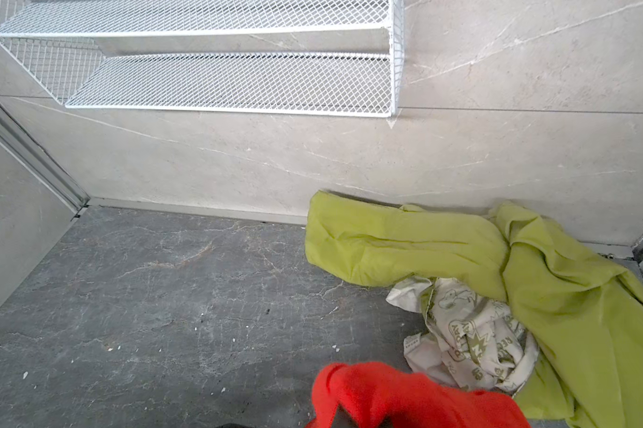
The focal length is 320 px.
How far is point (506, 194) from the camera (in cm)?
52.6
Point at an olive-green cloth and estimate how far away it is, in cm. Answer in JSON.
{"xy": [565, 304], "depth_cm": 36.2}
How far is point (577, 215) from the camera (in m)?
0.533
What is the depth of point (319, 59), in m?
0.405
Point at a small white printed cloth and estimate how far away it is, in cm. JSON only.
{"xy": [472, 339], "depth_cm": 39.5}
